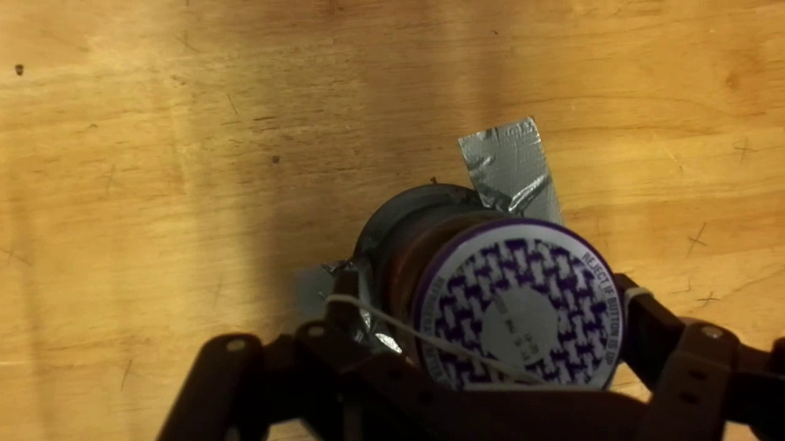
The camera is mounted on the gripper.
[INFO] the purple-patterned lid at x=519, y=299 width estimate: 6 cm
